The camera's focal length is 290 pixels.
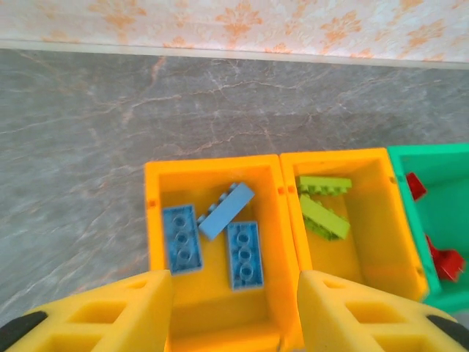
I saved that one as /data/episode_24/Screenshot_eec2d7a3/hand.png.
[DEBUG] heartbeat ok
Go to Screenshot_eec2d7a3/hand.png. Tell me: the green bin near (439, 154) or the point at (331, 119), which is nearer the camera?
green bin near (439, 154)
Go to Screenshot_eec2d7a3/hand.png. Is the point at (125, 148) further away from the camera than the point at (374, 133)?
Nope.
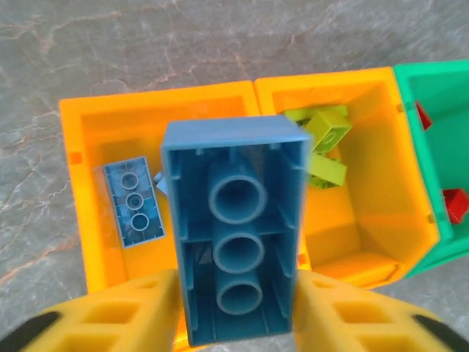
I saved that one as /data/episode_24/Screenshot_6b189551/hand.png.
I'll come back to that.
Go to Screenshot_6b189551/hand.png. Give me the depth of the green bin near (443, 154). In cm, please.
31.3
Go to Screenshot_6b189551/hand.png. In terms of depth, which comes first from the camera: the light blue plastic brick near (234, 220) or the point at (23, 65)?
light blue plastic brick near (234, 220)
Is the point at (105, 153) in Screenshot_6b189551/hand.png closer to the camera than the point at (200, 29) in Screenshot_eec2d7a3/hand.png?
Yep.
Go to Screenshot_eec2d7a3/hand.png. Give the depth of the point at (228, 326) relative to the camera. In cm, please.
28.6
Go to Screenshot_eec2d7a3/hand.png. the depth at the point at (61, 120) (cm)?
30.9
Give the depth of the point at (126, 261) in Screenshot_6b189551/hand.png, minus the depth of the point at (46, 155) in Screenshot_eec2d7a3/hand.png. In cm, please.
-6.9
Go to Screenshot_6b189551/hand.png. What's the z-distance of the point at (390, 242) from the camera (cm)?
25.0
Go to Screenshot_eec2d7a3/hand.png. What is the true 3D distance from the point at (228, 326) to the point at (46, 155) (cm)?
25.5
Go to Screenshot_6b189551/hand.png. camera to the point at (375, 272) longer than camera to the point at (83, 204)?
Yep.
